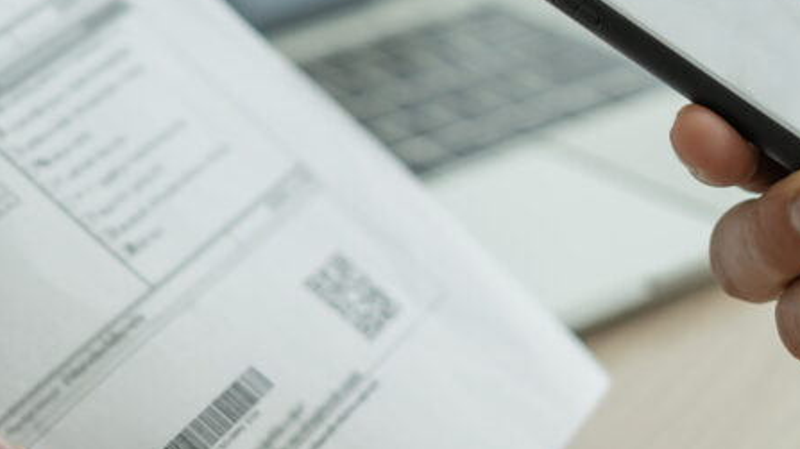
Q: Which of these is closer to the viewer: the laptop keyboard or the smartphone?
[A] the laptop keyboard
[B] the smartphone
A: [B] the smartphone
